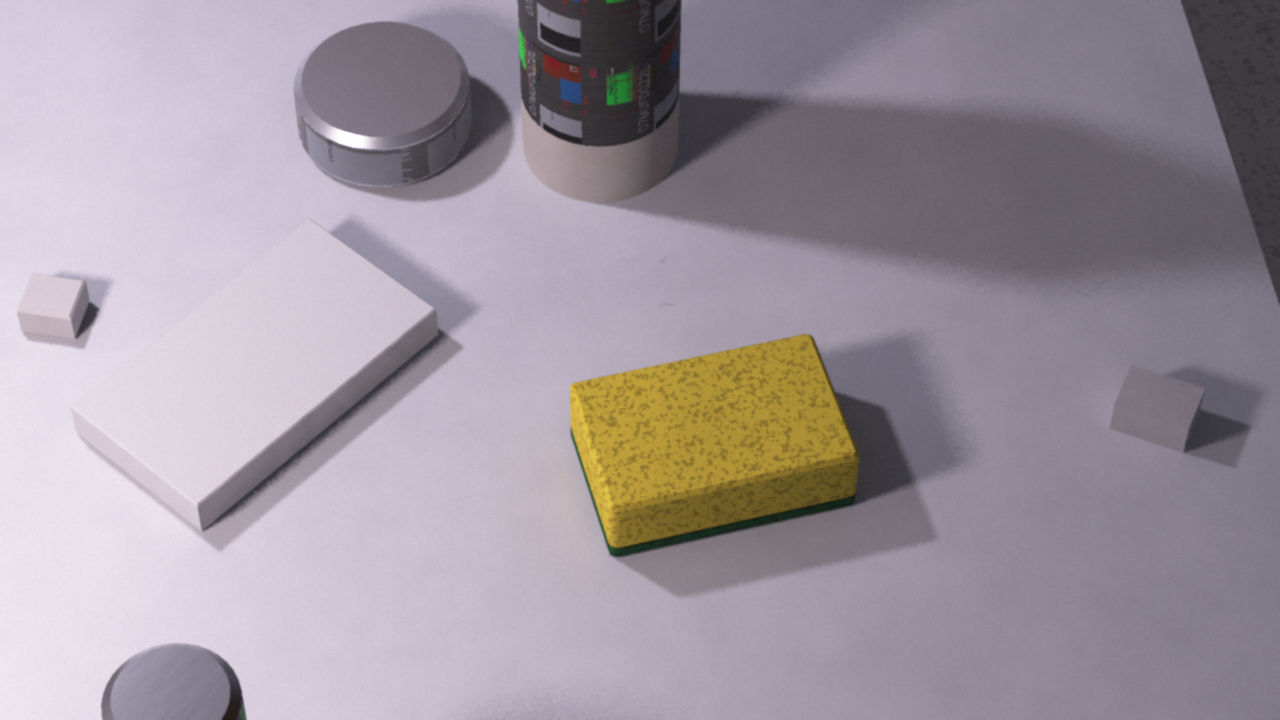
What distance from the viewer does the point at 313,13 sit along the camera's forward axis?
5.268 ft

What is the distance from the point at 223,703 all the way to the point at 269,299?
12.35 inches

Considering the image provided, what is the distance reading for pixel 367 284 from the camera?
1.47m

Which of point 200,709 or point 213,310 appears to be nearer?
point 200,709

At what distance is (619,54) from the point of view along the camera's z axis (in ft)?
4.75

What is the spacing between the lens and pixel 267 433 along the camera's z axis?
55.65 inches

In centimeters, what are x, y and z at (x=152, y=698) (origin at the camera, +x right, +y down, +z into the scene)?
(-18.4, 12.7, 119.2)

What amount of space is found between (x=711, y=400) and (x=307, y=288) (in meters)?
0.20

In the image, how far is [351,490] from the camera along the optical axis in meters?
1.42

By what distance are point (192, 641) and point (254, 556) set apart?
5.1cm

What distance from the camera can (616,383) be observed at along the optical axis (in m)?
1.41

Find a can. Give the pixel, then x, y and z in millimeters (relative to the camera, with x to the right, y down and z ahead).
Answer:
(383, 103), at (-123, -123, 1519)

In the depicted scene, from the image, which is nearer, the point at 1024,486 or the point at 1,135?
the point at 1024,486

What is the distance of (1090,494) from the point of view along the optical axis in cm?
142.0

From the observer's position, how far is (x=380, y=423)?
144.3cm

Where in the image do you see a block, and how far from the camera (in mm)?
[53, 305], 1464 mm

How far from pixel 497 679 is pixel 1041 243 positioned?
354 mm

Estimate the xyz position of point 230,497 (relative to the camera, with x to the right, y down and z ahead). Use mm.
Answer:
(-182, 61, 1407)
